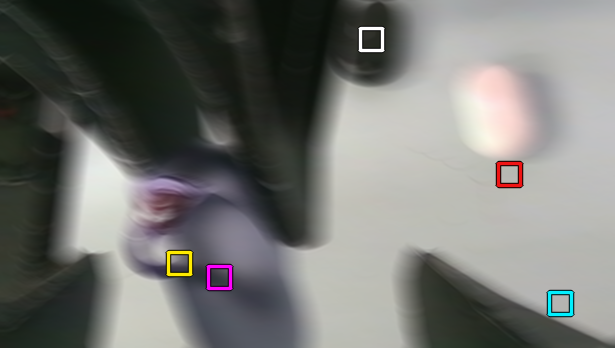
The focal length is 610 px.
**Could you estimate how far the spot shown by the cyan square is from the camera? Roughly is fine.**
375 mm or so.

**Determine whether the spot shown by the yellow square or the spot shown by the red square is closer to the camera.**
That would be the spot shown by the yellow square.

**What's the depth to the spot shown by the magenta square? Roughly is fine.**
Depth: 132 mm.

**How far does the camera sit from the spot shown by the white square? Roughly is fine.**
About 439 mm from the camera.

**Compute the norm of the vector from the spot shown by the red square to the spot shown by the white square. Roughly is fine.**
I'd say 132 mm.

